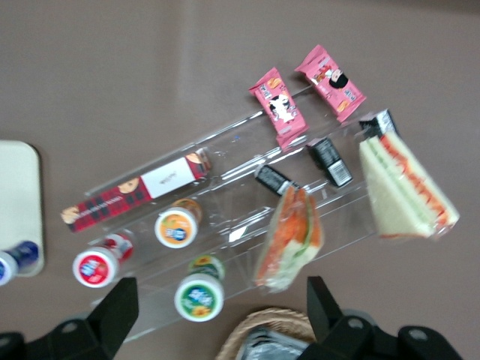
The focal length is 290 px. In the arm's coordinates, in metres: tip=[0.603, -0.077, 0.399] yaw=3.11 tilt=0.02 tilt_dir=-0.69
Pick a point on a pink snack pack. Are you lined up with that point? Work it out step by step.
Pink snack pack: at (334, 86)
Going straight down, the gripper lands at: (242, 183)
Gap right in the picture ≈ 0.157 m
Gap up in the picture ≈ 0.165 m
Picture right, in the arm's axes = (cos(yaw), sin(yaw)) = (cos(3.11), sin(3.11)) = (-1.000, 0.032)
Picture up, in the arm's axes = (-sin(yaw), cos(yaw)) = (-0.032, -1.000)
Move = gap right * picture right + gap up * picture up = 0.157 * (-1.000, 0.032) + 0.165 * (-0.032, -1.000) = (-0.162, -0.160) m
Target = tip + move = (0.603, -0.077) + (-0.162, -0.160) = (0.441, -0.237) m
Length of the move = sqrt((-0.162)^2 + (-0.160)^2) = 0.228 m
Lined up (within 0.02 m)? 0.228 >= 0.02, so no
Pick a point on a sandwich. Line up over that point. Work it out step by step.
Sandwich: at (410, 208)
Going straight down, the gripper lands at: (242, 183)
Gap right in the picture ≈ 0.196 m
Gap up in the picture ≈ -0.003 m
Picture right, in the arm's axes = (cos(yaw), sin(yaw)) = (cos(3.11), sin(3.11)) = (-1.000, 0.032)
Picture up, in the arm's axes = (-sin(yaw), cos(yaw)) = (-0.032, -1.000)
Move = gap right * picture right + gap up * picture up = 0.196 * (-1.000, 0.032) + (-0.003) * (-0.032, -1.000) = (-0.196, 0.009) m
Target = tip + move = (0.603, -0.077) + (-0.196, 0.009) = (0.407, -0.068) m
Length of the move = sqrt((-0.196)^2 + 0.009^2) = 0.196 m
Lined up already (within 0.02 m)? 0.196 >= 0.02, so no
